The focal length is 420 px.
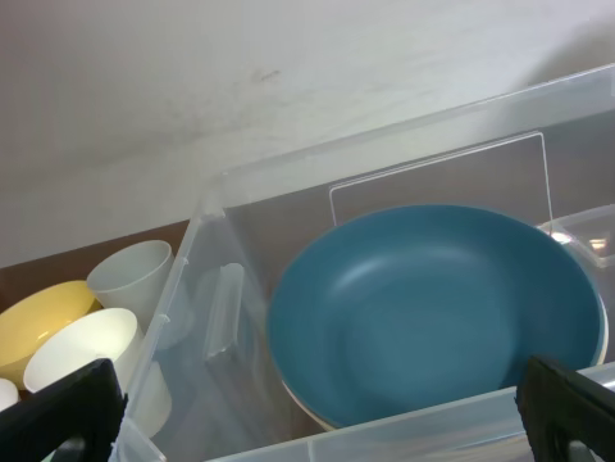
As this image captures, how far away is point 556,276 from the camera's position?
0.862ft

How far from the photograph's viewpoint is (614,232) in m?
0.357

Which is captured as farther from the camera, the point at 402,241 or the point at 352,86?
the point at 352,86

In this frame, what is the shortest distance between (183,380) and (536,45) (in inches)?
23.42

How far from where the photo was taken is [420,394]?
0.250 m

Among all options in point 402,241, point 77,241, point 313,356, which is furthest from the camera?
point 77,241

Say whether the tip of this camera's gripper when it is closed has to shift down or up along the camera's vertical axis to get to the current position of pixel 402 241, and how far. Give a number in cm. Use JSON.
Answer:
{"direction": "up", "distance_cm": 2.5}

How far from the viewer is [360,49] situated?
543mm

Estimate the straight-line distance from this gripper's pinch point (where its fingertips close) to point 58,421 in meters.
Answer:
0.051

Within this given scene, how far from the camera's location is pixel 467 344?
0.890ft

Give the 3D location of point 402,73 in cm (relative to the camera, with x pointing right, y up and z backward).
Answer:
(13.0, 21.2, -55.8)

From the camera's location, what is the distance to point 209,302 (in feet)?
0.836

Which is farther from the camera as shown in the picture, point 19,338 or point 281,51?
point 281,51

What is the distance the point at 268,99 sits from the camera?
571mm

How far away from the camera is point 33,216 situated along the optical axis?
0.644 metres

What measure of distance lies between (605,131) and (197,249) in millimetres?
354

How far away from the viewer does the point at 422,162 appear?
0.353 metres

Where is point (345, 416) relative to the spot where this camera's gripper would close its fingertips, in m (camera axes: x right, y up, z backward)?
(0.019, -0.072, -0.142)

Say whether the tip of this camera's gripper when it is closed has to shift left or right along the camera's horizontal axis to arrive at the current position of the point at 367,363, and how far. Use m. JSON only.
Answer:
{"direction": "right", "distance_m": 0.037}

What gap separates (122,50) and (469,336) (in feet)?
1.746

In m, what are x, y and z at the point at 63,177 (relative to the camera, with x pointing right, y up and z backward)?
(-0.355, 0.077, -0.617)

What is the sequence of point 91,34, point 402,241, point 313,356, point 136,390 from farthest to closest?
1. point 91,34
2. point 402,241
3. point 313,356
4. point 136,390

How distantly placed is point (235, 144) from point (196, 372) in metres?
0.435

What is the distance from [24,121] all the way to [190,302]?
0.513m

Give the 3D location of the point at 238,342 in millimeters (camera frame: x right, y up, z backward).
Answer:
(-40, -65, -246)

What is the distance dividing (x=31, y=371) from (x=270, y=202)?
20.8 centimetres
